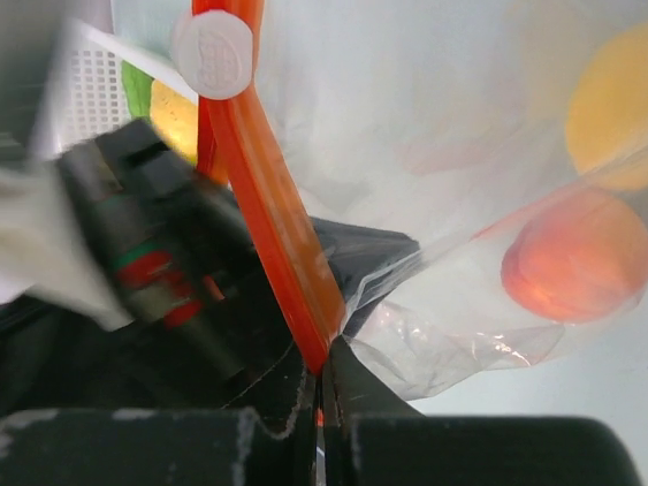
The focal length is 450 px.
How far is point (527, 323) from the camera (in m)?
0.338
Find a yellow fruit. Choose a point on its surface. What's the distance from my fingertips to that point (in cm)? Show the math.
Where the fingertips would meet: pixel (321, 326), depth ≈ 14.9 cm
Yellow fruit: pixel (627, 113), depth ≈ 25.7 cm
Forward = object depth − fingertip depth = 25.7 − 14.9 = 10.8 cm
Right of the fingertips ≈ 17.6 cm
Down from the fingertips ≈ -11.0 cm
Straight-line distance = √(forward² + right² + down²) = √(10.8² + 17.6² + (-11.0)²) = 23.4 cm
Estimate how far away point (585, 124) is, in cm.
27.3
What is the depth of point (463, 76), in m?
0.312
